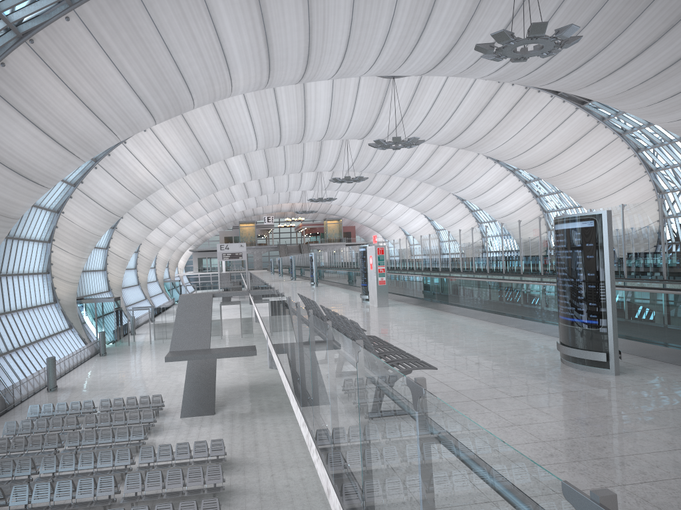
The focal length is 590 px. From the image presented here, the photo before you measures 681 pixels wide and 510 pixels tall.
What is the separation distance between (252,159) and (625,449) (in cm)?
5951

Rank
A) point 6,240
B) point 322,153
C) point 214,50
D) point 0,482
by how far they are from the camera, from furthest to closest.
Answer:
point 322,153, point 6,240, point 214,50, point 0,482

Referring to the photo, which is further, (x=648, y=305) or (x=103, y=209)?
(x=103, y=209)

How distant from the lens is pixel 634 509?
3276 millimetres

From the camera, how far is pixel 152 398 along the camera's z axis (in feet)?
84.4

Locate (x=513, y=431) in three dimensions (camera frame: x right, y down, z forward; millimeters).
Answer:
(1405, 1438, 4803)

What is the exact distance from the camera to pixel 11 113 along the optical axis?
23.8m

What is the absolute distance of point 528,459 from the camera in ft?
3.83

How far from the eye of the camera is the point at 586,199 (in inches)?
2111

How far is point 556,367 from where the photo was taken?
730cm

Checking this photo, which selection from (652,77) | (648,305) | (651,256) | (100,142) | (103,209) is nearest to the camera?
(648,305)

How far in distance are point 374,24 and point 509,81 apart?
12.5 meters

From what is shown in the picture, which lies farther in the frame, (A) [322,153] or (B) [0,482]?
(A) [322,153]

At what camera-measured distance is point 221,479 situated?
16.3m

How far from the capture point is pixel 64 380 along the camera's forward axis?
34965mm

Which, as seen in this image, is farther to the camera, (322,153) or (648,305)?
(322,153)

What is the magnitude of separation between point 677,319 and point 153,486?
14.3 meters

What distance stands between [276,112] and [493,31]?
18.9m

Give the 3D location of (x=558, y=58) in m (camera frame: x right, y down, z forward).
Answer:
(11.59, -10.49, 31.38)

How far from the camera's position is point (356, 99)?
4398cm

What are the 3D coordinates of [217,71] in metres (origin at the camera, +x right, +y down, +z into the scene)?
(-5.77, -8.64, 27.71)

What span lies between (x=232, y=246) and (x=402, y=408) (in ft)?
100

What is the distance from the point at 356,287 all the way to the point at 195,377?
9050mm
